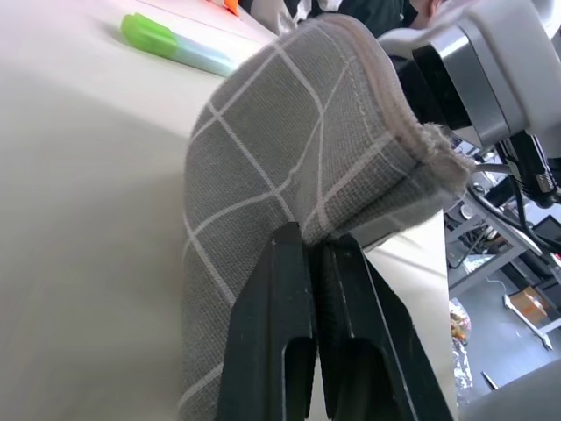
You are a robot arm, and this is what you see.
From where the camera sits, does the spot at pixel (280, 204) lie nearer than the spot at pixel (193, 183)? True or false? true
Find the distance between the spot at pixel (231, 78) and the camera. 13 centimetres
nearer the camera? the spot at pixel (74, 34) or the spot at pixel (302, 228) the spot at pixel (302, 228)
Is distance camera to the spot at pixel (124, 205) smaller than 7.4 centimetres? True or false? false
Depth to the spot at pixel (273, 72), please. 12 centimetres
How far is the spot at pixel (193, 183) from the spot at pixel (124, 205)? 4 centimetres
